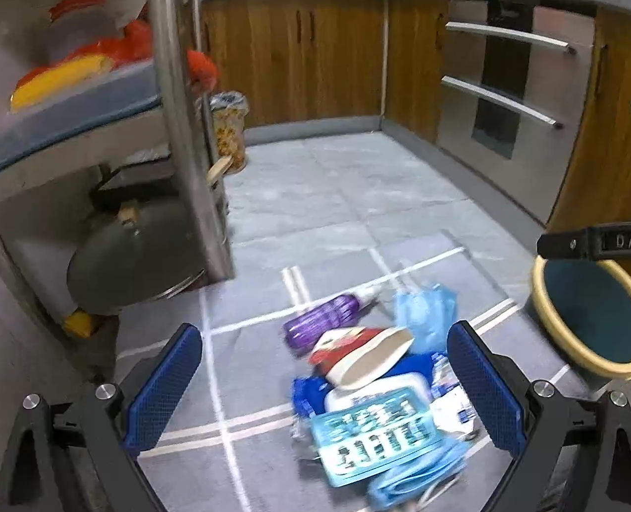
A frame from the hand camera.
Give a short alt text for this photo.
A robot gripper with blue pads reaches toward a pile of small household items on a grey checked cloth on a kitchen floor.
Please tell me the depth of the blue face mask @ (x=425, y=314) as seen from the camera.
about 30.3 centimetres
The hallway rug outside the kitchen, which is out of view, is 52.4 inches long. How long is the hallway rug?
52.4 inches
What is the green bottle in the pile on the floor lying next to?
The bottle is purple, not green; it's next to a red and white item.
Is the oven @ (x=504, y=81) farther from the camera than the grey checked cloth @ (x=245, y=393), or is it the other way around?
the oven
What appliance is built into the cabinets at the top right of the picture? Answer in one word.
Oven
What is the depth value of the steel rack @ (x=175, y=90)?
about 24.7 centimetres
